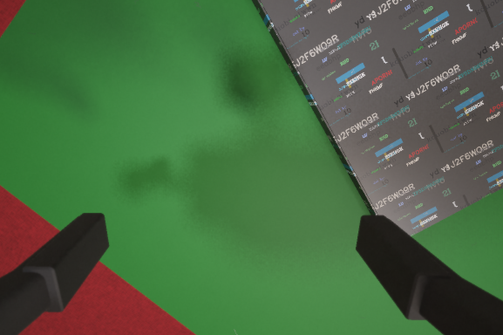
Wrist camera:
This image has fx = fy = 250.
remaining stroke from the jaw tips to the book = 4 in
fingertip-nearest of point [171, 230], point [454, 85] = point [171, 230]
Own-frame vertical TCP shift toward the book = up
